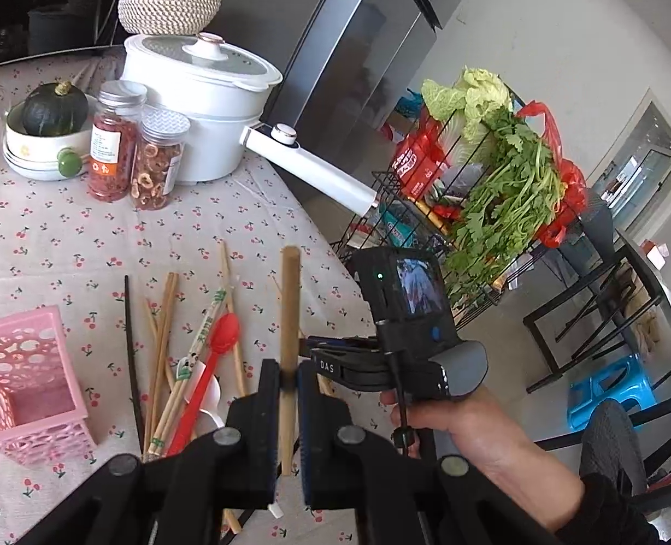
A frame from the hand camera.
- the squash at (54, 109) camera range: 26.6 centimeters
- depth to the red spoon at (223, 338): 30.3 centimeters
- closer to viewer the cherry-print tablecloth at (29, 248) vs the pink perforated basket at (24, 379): The pink perforated basket
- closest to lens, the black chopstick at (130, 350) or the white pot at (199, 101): The black chopstick
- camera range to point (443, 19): 94.8 centimeters
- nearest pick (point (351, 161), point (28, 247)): Point (28, 247)
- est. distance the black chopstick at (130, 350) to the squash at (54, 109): 31.8 centimeters
